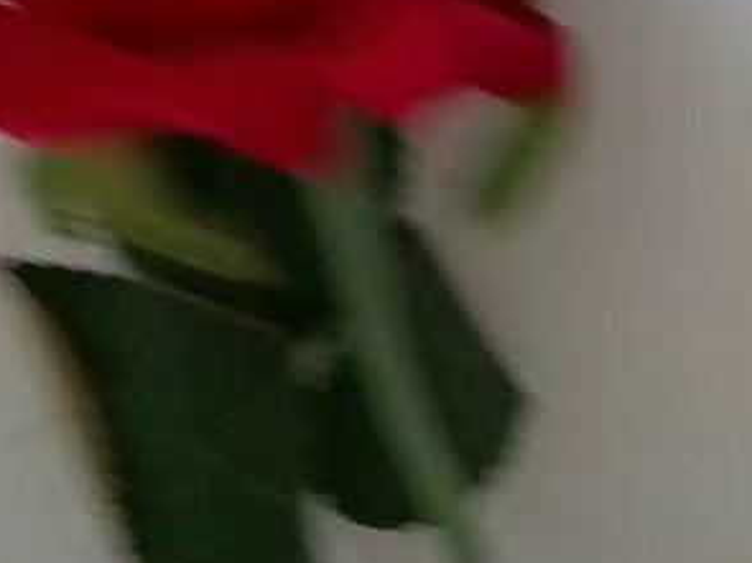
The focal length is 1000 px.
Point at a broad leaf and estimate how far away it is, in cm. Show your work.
Location: (205, 439)
Edges: (107, 456), (289, 377)
Apparent span = √((289 - 107)² + (456 - 377)²) = 198 px
Real span ≈ 2.3 cm
Depth = focal length × real span / apparent span = 1000 × 2.3 / 198 = 11.6 cm
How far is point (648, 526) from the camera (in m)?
0.146
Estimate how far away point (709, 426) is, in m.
0.145
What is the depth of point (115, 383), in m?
0.107
